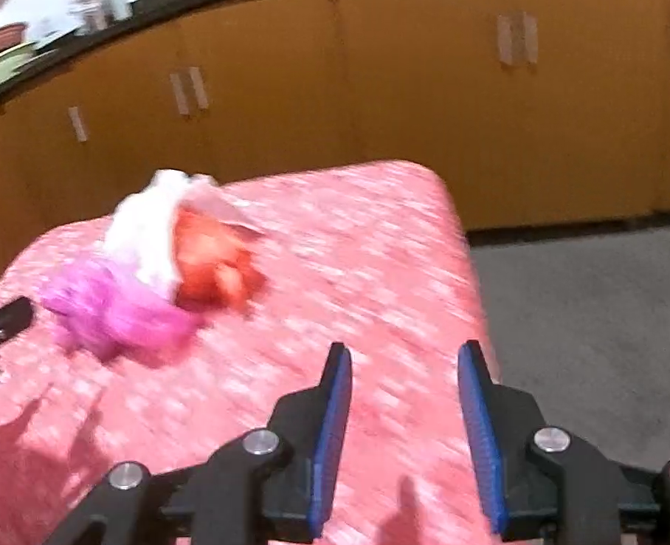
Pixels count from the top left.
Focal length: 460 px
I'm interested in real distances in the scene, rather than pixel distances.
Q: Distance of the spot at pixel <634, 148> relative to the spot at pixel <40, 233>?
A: 72.4in
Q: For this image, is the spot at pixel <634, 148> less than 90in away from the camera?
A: Yes
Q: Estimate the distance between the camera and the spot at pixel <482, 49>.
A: 33.7in
